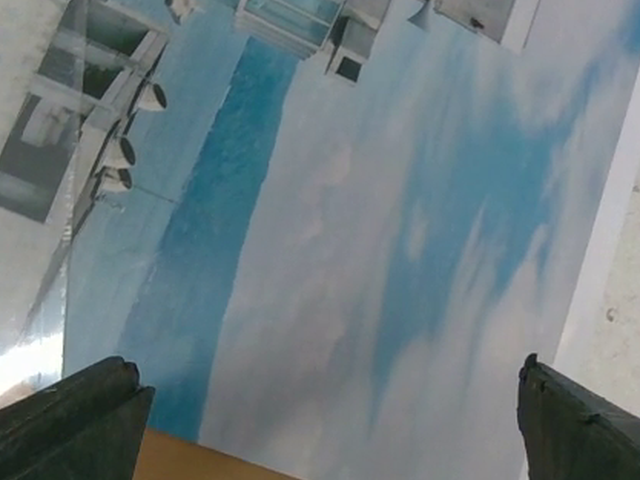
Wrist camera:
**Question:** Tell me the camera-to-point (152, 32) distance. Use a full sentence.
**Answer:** The camera sees point (152, 32) at a depth of 270 millimeters.

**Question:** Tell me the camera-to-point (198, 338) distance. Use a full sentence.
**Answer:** The camera sees point (198, 338) at a depth of 253 millimeters.

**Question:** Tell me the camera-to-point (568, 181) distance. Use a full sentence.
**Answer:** The camera sees point (568, 181) at a depth of 306 millimeters.

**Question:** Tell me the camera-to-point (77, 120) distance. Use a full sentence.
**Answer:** The camera sees point (77, 120) at a depth of 258 millimeters.

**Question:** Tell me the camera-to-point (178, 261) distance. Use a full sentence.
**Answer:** The camera sees point (178, 261) at a depth of 257 millimeters.

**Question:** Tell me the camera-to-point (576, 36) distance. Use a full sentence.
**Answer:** The camera sees point (576, 36) at a depth of 321 millimeters.

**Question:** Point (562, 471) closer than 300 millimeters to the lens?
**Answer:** Yep.

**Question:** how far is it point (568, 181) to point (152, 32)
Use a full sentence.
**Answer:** The distance separating point (568, 181) and point (152, 32) is roughly 192 millimeters.

